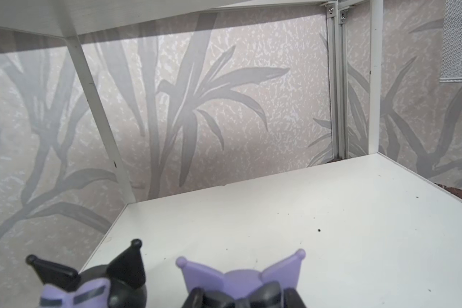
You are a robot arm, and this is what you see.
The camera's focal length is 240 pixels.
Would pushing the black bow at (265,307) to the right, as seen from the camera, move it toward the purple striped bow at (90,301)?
no

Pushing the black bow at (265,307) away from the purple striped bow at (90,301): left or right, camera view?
right

